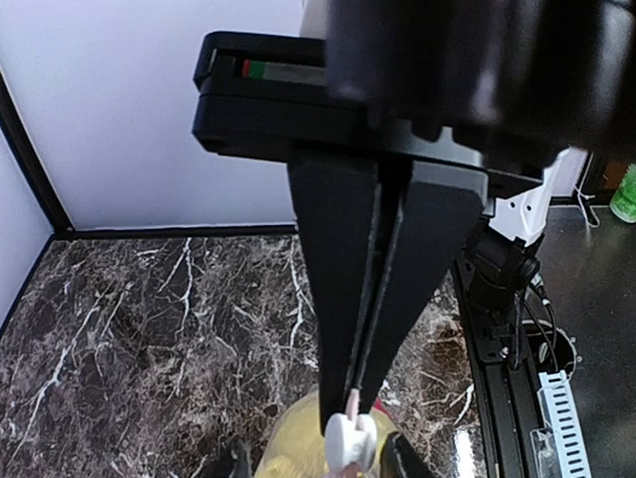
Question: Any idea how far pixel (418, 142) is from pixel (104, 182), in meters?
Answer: Around 0.724 m.

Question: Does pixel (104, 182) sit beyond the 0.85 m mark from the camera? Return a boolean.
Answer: False

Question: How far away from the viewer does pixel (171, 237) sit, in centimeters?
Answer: Around 67.1 cm.

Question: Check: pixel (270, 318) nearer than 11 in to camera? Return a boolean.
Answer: False

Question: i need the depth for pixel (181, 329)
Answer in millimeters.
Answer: Around 538 mm.

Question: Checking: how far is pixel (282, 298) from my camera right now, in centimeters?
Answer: Around 56.9 cm.

